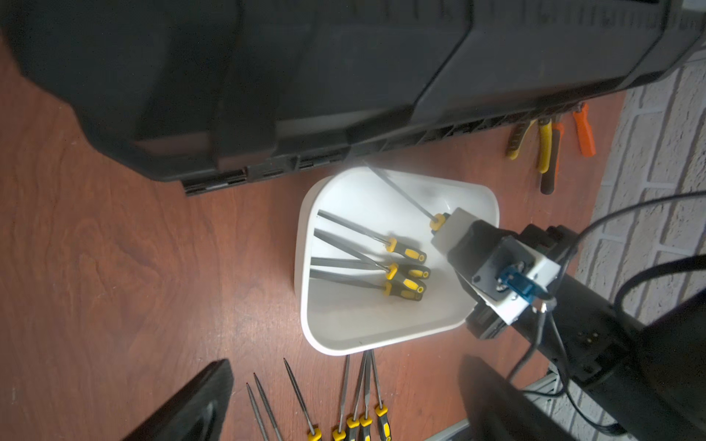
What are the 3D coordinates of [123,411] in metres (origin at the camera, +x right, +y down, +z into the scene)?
(-0.200, 0.154, 0.219)

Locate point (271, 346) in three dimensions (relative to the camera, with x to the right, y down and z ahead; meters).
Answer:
(-0.083, 0.123, 0.273)

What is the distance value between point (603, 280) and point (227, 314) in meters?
0.81

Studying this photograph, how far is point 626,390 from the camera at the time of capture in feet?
0.55

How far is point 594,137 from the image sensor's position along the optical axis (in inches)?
19.78

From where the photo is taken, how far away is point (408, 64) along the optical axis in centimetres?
7.7

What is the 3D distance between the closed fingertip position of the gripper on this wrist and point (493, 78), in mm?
125

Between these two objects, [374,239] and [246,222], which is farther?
[374,239]

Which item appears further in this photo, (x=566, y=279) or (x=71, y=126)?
(x=566, y=279)

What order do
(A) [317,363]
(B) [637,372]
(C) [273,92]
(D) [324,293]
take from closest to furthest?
(C) [273,92] → (B) [637,372] → (D) [324,293] → (A) [317,363]

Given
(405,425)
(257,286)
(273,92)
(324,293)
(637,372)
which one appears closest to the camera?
(273,92)

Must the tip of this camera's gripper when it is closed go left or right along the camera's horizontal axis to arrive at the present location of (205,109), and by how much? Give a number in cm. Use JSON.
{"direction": "left", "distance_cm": 3.5}

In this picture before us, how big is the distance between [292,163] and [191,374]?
0.23 m

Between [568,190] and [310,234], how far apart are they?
0.57 m

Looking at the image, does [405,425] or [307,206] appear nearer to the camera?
[307,206]

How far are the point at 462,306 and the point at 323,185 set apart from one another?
0.24 m

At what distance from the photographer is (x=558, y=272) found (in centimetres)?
18.9

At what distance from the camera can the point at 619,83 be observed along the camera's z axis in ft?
0.55

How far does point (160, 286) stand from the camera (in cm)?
21.3

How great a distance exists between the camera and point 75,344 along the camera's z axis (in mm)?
195

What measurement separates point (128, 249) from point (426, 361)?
413 millimetres

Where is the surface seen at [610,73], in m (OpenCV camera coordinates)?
(0.160, -0.088, 0.151)

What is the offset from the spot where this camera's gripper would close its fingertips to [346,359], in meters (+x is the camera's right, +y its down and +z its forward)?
(-0.002, 0.114, 0.231)

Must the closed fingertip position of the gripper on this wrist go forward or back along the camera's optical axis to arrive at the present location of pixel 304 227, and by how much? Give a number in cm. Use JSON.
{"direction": "forward", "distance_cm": 11.4}

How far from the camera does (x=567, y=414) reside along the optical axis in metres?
0.67

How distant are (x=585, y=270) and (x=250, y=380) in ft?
2.58

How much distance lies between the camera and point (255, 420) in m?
0.28
